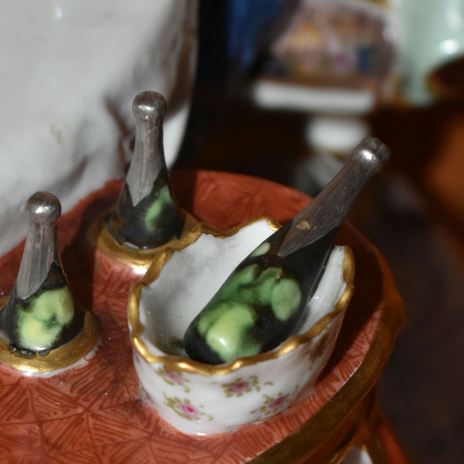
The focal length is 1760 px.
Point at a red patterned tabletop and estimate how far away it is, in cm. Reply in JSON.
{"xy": [107, 388], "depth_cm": 21.5}
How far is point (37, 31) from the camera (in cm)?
24.5
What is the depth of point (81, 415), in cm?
21.2
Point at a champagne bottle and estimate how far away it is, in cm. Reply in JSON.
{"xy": [279, 272], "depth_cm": 20.8}
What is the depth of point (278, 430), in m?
0.212
